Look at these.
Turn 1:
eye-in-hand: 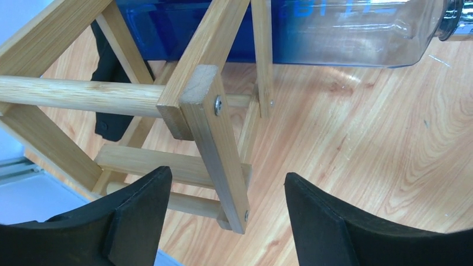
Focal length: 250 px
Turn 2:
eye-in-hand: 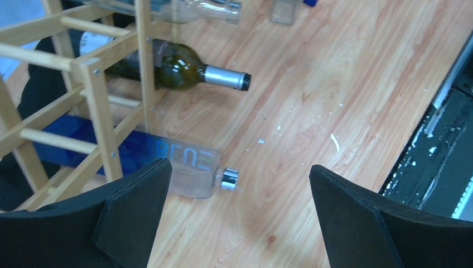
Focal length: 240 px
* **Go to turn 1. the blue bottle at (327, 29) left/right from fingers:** Right: 3.2 inches
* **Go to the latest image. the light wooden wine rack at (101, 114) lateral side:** Left
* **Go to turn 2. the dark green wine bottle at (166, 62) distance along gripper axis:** 8.9 inches
